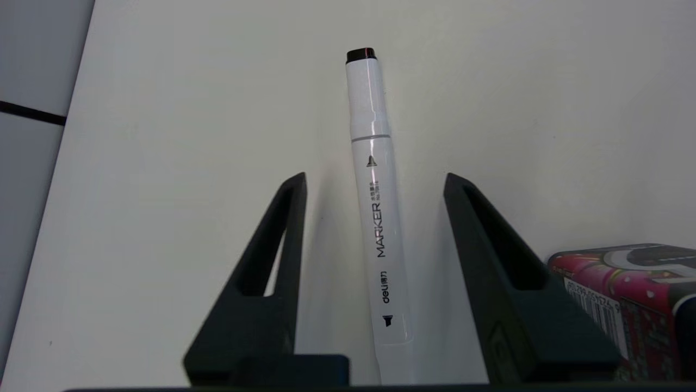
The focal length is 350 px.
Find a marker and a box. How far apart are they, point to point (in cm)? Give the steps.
Marker: pixel (371, 134), depth ~ 14.2 cm
Box: pixel (629, 282), depth ~ 8.8 cm
Difference across the image ~ 7.9 cm
Depth difference = 14.2 - 8.8 = 5.4 cm
Distance = sqrt(difference across the image**2 + depth difference**2) = sqrt(7.9**2 + 5.4**2) = 9.6 cm
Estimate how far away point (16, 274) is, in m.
0.183
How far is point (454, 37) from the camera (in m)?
0.148
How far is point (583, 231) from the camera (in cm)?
13.7
